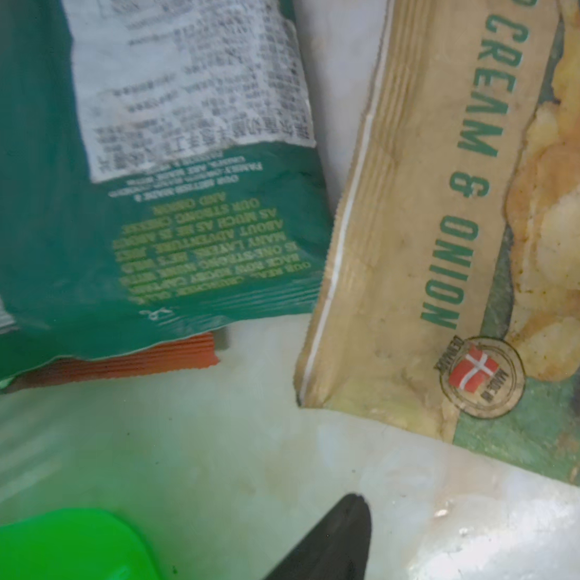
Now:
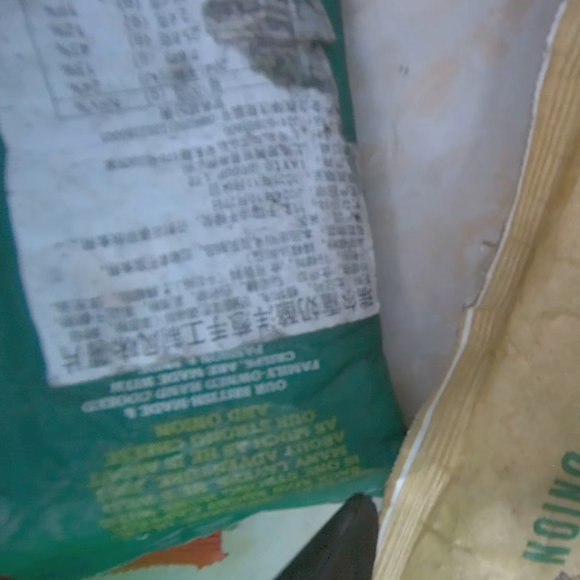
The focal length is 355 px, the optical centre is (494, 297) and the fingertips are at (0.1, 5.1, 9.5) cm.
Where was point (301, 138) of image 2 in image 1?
[249, 12]
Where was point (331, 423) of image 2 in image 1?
[272, 211]
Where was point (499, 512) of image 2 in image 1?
[399, 278]
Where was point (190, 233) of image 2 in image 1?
[177, 80]
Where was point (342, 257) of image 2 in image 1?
[280, 95]
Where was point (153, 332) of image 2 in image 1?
[154, 146]
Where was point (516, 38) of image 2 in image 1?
out of view
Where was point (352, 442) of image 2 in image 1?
[290, 231]
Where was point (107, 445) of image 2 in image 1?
[123, 220]
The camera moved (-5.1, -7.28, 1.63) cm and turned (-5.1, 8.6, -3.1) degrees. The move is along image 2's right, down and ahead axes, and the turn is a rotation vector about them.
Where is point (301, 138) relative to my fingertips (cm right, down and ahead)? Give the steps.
Same point in image 1: (249, 12)
Lens distortion: small, but non-square pixels can throw off triangulation
Depth by eye ≈ 8.5 cm
Right of the camera ≈ -4.6 cm
Down from the camera ≈ -3.6 cm
From the fingertips = (right, down, depth) - fingertips = (-4.6, -3.6, 8.5) - (0.1, 5.1, 9.5) = (-4.7, -8.7, -1.0) cm
Between the fingers? no
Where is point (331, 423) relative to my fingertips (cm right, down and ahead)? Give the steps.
Same point in image 1: (272, 211)
Lens distortion: small
Without the rotation = (272, 211) rotated by (5.1, -8.6, 3.1) degrees = (188, 149)
Disparity in y = 149 - 423 = -274 px
Pixels from centre = 149 - 297 = -148 px
Depth = (focal length * move down - pixels from centre * move ahead) / disparity = (355 * (-7.28) - (-148) * 1.63) / (-274) = (-2584.4 - (-241.24)) / (-274) = -2343.16 / (-274) = 8.6 cm
Right of the camera ≈ -3.9 cm
Down from the camera ≈ 2.8 cm
From the fingertips = (right, down, depth) - fingertips = (-3.9, 2.8, 8.6) - (0.1, 5.1, 9.5) = (-4.0, -2.3, -0.9) cm
Between the fingers? no
